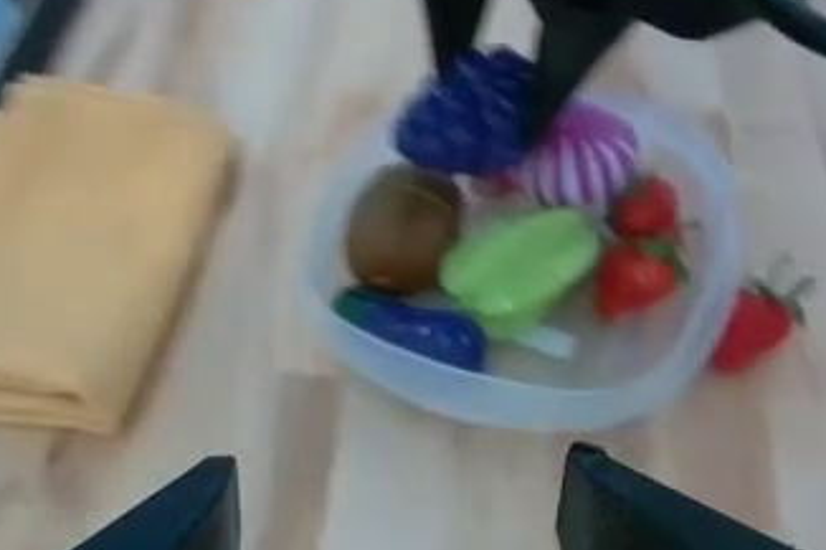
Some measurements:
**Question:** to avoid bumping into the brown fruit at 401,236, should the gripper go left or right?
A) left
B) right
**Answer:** A

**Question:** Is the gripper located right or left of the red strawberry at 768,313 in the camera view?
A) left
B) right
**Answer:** A

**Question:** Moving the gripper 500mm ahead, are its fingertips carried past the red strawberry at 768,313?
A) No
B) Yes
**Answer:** B

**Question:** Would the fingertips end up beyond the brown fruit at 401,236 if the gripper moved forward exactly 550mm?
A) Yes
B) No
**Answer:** A

